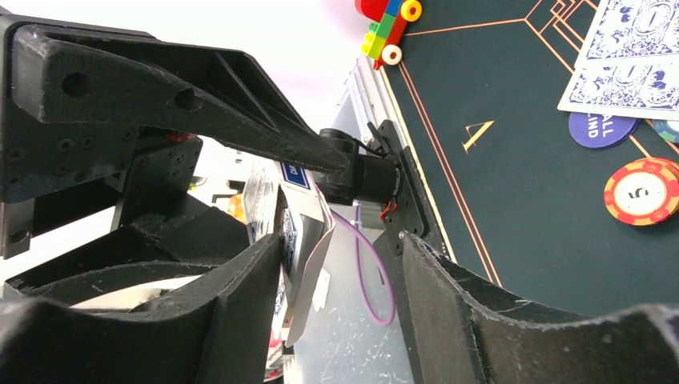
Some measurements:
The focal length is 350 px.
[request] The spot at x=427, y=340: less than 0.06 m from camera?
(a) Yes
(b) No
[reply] b
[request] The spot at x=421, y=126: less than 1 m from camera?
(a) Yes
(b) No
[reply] a
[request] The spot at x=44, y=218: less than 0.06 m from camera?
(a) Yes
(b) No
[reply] b
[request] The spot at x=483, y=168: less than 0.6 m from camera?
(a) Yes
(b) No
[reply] a
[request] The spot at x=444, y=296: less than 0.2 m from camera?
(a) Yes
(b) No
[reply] a
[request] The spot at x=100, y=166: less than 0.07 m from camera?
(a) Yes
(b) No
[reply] b
